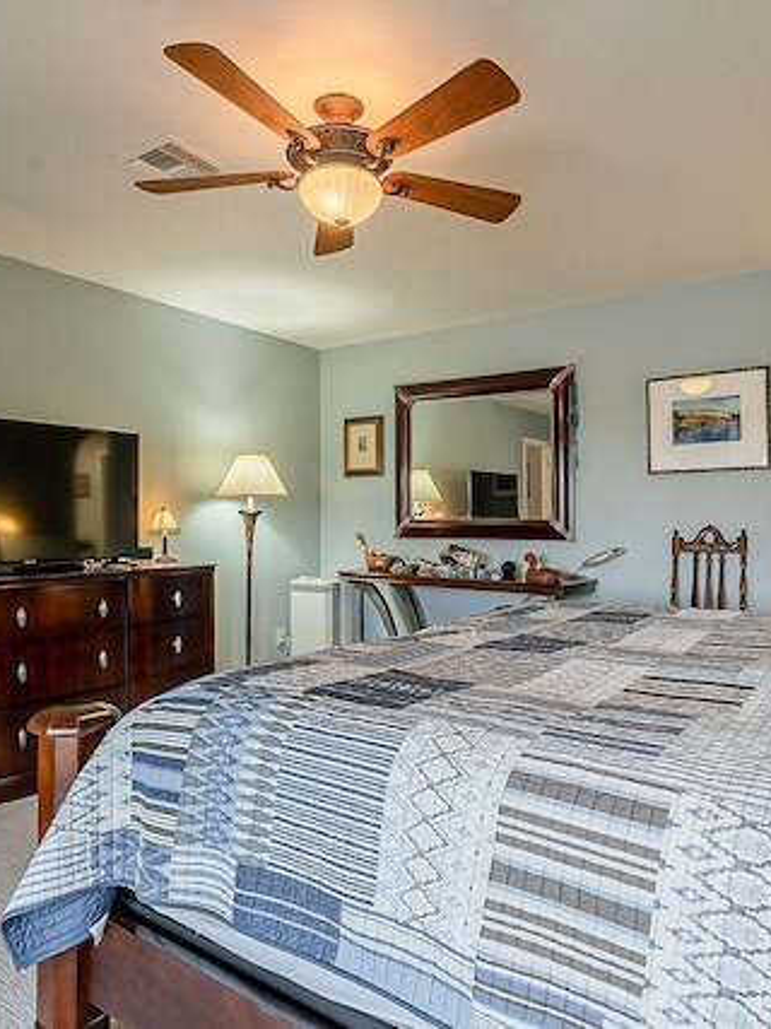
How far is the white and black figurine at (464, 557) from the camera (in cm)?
479.7
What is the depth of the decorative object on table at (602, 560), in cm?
424.6
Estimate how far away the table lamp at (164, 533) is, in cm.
418.4
